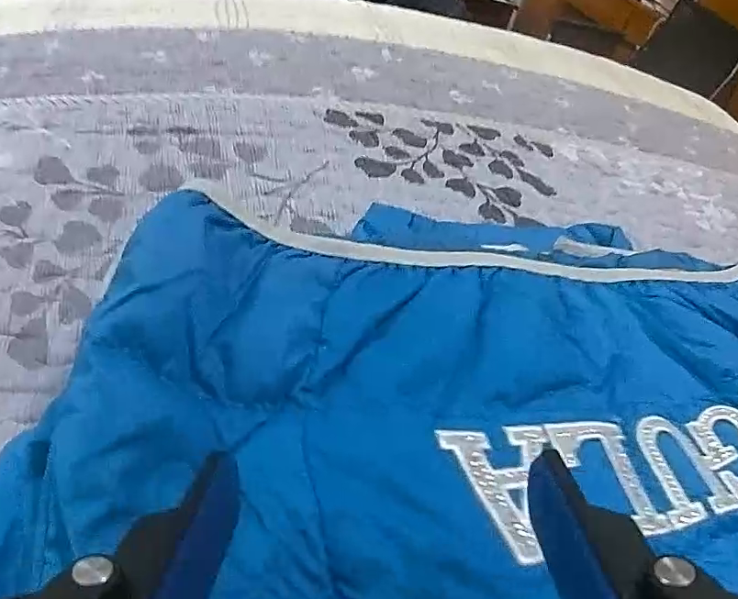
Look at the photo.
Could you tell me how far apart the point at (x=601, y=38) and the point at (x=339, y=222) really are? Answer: Approx. 222.2 centimetres.
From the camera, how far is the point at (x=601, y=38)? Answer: Approx. 201.3 centimetres.
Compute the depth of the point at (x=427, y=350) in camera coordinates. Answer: Approx. 20.1 centimetres.
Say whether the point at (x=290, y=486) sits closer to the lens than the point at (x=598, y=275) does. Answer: Yep.
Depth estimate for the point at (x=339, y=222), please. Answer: Approx. 30.6 centimetres.
